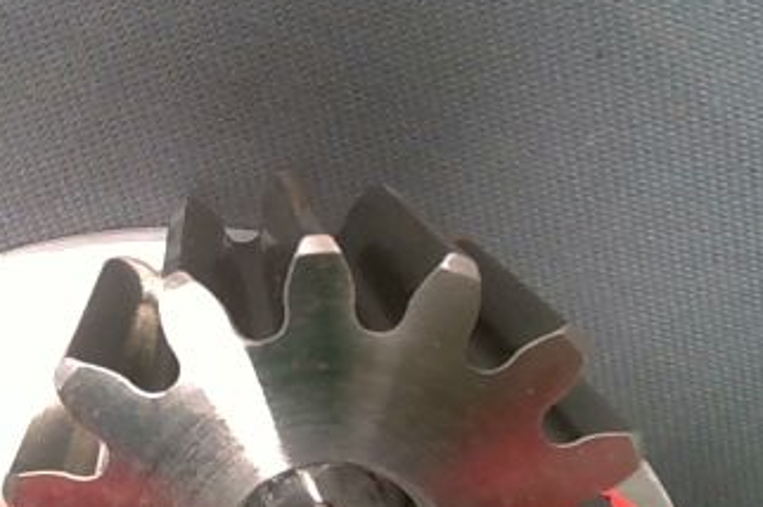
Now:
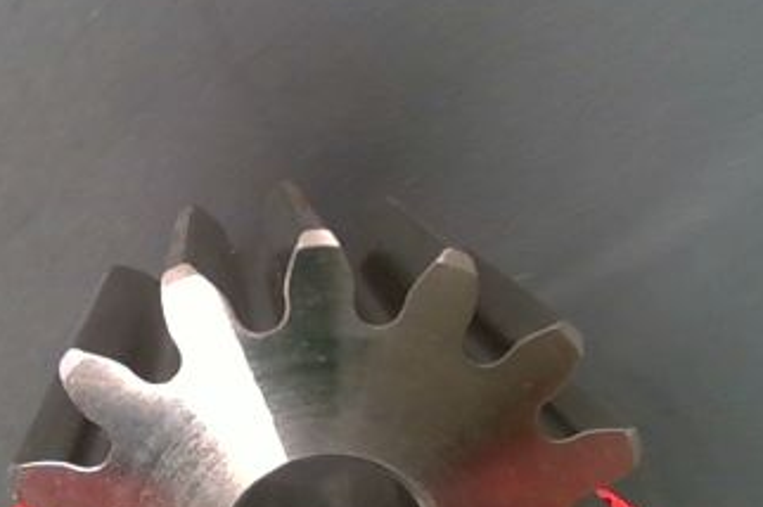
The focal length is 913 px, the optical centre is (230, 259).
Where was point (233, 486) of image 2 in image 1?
moved
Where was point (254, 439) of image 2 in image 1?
moved
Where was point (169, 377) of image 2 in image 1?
moved
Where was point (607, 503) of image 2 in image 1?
on the gripper
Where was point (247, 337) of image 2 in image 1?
moved
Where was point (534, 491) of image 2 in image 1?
on the gripper
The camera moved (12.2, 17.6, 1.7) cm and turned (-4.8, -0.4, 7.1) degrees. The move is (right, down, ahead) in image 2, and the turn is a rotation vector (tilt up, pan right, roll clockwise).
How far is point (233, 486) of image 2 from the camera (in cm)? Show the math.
In image 1: it moved, so can't triangulate
Estimated depth ≈ 6.8 cm
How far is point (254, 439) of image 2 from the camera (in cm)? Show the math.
In image 1: it moved, so can't triangulate
Estimated depth ≈ 6.8 cm
